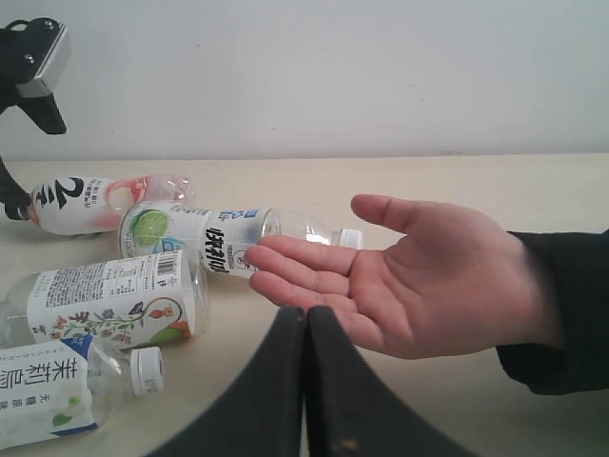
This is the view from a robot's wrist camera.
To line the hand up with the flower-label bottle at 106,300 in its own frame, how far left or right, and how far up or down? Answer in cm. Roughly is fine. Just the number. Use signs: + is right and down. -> -14, 11
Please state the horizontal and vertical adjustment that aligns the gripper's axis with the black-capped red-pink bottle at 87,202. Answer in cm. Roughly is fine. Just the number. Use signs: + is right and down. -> -21, 9
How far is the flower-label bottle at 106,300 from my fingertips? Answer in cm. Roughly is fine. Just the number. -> 26
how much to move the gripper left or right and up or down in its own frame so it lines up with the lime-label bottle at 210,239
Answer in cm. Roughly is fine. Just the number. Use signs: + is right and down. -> -8, 10
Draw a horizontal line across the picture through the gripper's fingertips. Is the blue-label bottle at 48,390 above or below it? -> below
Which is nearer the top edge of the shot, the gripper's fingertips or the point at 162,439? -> the gripper's fingertips
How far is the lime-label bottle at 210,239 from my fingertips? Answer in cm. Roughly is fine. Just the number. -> 31
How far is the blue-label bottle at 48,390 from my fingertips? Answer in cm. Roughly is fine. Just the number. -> 24
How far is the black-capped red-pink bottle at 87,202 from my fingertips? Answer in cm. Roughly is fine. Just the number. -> 42
